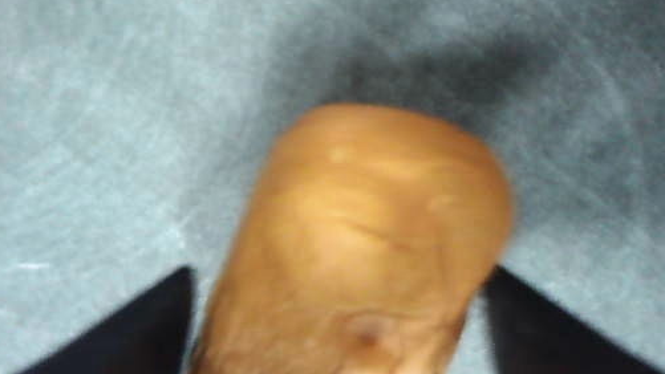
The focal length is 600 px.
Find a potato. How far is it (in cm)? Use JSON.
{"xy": [352, 208], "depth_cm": 9.4}
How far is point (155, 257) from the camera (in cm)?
15.4
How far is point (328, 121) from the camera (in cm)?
10.3
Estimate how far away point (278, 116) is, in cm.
13.7
